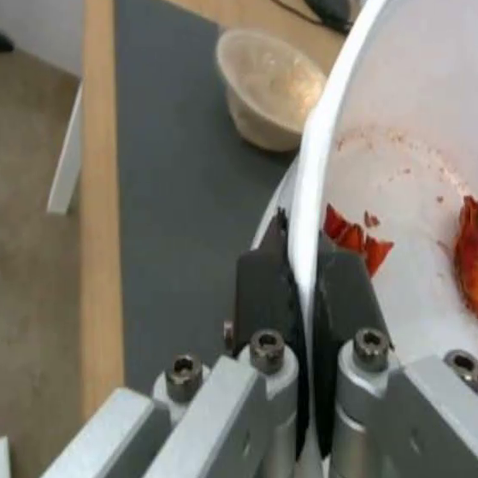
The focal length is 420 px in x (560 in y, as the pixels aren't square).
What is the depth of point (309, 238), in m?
0.11
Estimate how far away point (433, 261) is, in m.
0.21
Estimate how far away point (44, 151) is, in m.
1.26
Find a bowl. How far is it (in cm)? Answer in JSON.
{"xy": [273, 82], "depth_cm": 63.0}
